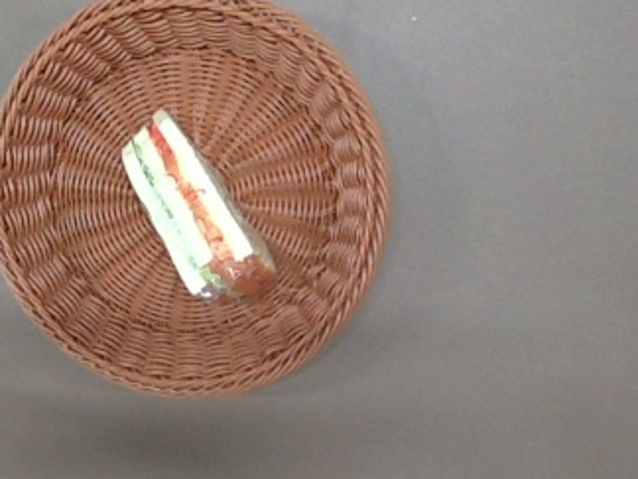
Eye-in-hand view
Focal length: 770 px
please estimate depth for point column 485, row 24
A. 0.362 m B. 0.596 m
B
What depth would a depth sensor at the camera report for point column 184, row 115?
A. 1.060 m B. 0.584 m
B
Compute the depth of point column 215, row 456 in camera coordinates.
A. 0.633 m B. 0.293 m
A
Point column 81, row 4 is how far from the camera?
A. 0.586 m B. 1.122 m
A
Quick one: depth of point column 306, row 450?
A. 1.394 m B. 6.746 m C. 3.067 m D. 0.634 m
D
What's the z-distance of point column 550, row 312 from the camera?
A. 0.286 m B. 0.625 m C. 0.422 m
B
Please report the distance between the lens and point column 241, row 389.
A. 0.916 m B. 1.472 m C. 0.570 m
C
